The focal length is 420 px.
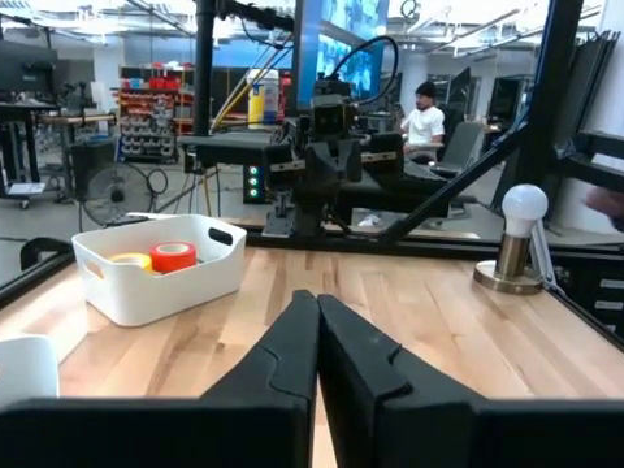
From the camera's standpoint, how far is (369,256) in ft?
2.43

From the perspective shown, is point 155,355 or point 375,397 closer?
point 375,397

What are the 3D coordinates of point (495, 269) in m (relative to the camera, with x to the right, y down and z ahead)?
(0.280, 0.055, 0.667)

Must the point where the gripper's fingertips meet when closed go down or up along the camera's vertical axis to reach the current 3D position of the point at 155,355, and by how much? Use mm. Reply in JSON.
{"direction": "down", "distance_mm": 105}

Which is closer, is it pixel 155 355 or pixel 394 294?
pixel 155 355

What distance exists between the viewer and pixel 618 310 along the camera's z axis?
829mm

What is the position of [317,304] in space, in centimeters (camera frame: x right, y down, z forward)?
(0.1, 1.6, 9.7)

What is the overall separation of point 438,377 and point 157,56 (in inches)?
189.28

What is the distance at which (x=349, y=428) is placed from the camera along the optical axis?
0.07 m

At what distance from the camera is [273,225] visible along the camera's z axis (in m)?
0.79

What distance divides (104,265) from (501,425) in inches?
18.85

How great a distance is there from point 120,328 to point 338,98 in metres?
0.40

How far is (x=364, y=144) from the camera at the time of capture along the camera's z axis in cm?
59.0

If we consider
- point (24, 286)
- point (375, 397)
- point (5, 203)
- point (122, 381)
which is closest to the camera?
point (375, 397)

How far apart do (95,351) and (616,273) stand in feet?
2.83

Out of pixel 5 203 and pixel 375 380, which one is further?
pixel 5 203

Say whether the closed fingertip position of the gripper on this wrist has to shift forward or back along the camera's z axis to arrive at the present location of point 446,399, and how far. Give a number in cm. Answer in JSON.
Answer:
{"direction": "back", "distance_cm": 5.2}

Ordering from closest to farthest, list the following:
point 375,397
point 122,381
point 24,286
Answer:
point 375,397
point 122,381
point 24,286

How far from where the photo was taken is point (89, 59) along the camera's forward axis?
4.16 meters

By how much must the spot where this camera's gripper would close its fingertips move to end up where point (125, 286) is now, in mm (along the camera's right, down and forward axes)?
(-207, 38, 338)

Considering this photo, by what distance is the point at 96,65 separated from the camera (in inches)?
164.35

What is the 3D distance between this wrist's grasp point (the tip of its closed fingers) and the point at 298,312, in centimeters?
1.8

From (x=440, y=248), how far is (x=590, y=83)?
12.158 ft

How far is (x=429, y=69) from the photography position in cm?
413.6

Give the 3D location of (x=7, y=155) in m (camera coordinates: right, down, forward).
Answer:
(-2.663, -0.689, 3.448)

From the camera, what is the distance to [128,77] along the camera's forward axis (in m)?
3.93

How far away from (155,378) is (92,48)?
4.76 metres
